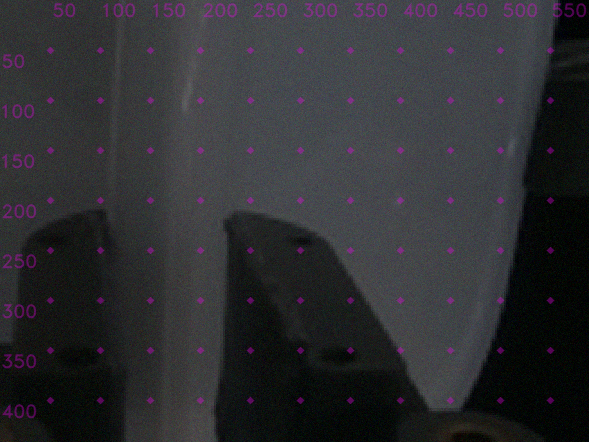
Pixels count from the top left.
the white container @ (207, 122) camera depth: 5 inches
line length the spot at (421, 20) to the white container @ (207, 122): 3 inches
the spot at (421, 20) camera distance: 7 inches
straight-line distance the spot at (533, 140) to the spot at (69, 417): 6 inches
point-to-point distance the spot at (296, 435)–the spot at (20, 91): 3 inches
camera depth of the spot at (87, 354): 3 inches
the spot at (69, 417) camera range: 3 inches
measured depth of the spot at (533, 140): 8 inches
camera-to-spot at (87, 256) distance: 4 inches
